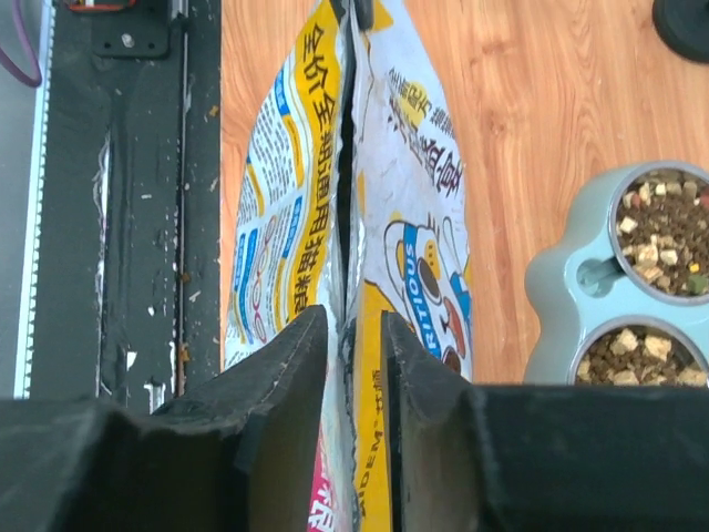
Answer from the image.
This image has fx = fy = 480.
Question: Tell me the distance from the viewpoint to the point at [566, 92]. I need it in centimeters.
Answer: 49.2 cm

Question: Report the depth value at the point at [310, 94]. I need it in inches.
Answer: 8.9 in

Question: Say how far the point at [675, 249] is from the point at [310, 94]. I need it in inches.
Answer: 14.6 in

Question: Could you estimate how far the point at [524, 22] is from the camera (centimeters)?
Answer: 50.3 cm

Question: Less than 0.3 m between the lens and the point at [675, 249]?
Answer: No

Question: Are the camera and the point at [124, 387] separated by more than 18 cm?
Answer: Yes

